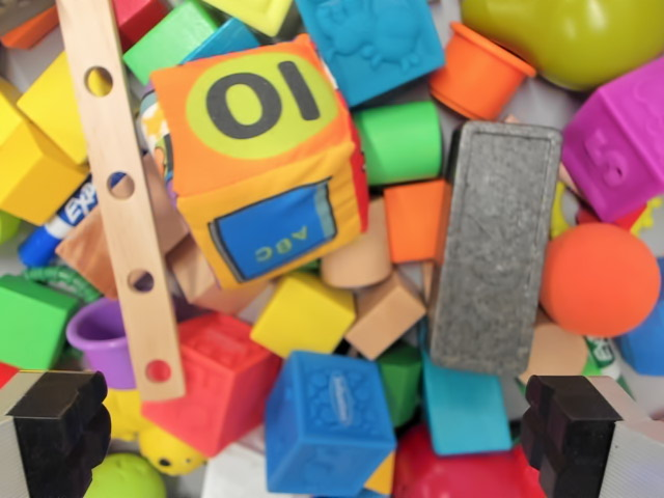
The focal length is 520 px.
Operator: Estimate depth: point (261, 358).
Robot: ~29.8 centimetres
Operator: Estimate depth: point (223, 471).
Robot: ~31.2 centimetres
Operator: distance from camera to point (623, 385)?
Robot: ~34.5 centimetres
